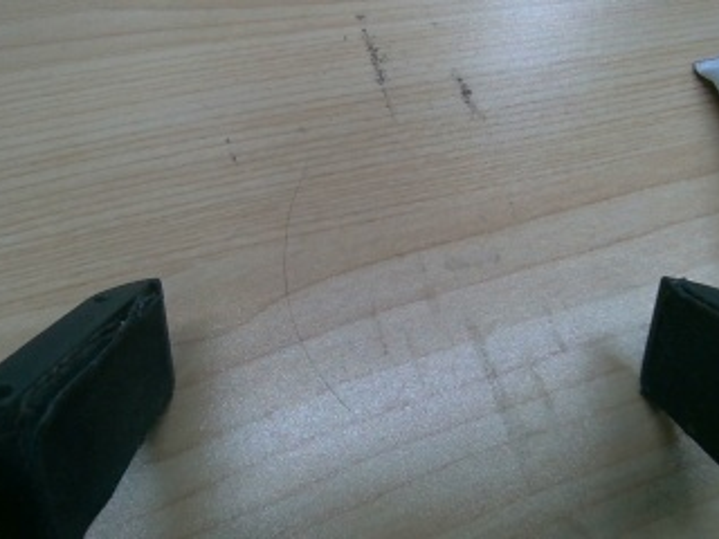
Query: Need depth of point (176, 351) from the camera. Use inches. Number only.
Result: 4.0
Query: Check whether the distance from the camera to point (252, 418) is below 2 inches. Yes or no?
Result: No.
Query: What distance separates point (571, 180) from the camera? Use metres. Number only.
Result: 0.119
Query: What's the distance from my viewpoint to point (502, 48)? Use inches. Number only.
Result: 5.5
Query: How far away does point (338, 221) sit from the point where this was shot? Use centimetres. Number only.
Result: 11.4
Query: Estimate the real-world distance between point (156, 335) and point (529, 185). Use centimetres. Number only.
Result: 8.9
